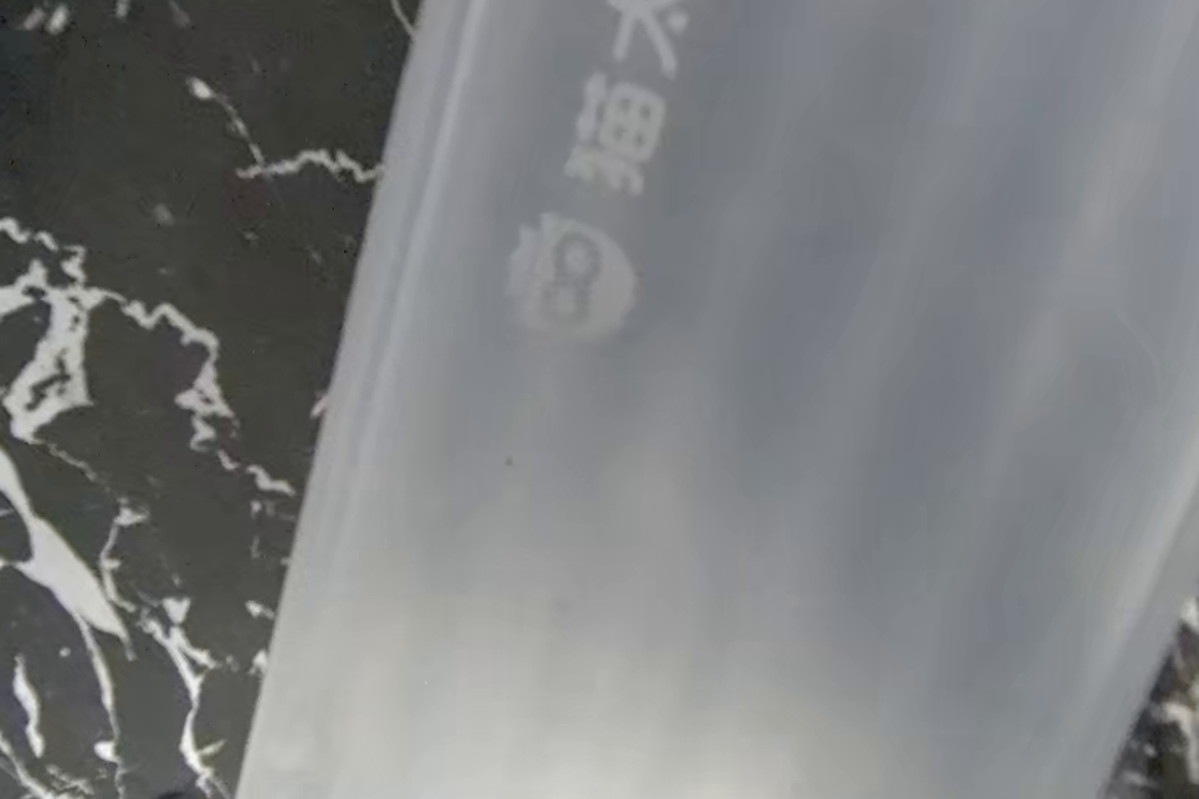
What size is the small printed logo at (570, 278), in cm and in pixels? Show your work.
Real size ~ 1.4 cm
Opposite edges: (509, 261), (635, 298)
Size in the image = sqrt((635 - 509)**2 + (298 - 261)**2) = 131 px
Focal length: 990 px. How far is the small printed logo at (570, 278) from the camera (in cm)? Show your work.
Distance = focal length * real size / size in the image = 990 * 1.4 / 131 = 10.6 cm
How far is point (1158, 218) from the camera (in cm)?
9.3
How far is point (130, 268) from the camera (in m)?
0.113
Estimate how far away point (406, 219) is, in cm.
10.4
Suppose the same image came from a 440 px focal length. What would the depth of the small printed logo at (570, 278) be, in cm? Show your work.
Distance = focal length * real size / size in the image = 440 * 1.4 / 131 = 4.7 cm
